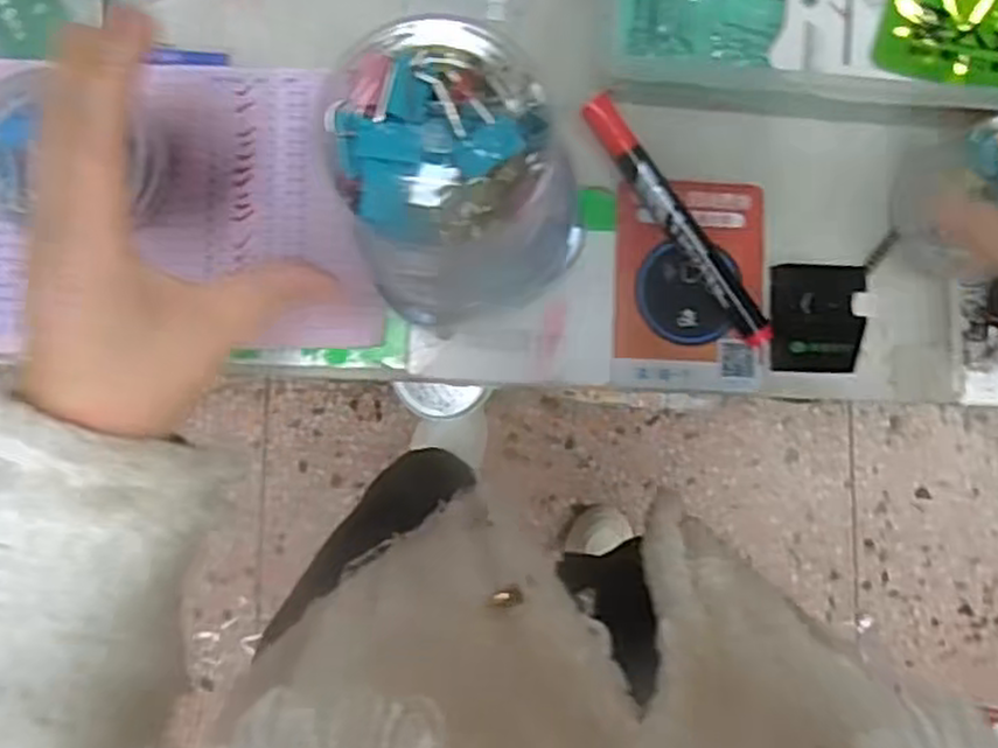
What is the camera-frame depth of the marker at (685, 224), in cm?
41.9
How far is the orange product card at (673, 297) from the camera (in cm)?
42.5
